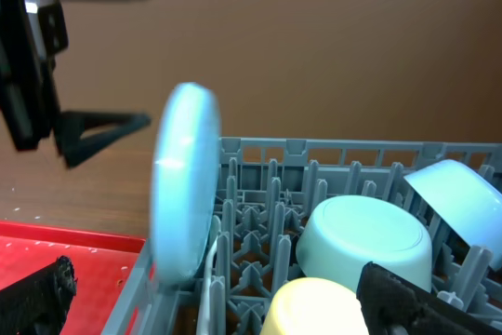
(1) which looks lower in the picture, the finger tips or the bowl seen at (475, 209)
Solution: The finger tips are lower in the picture.
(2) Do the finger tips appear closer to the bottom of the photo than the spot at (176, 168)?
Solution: Yes.
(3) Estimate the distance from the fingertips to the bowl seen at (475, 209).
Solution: The distance from the fingertips to the bowl seen at (475, 209) is 0.289m.
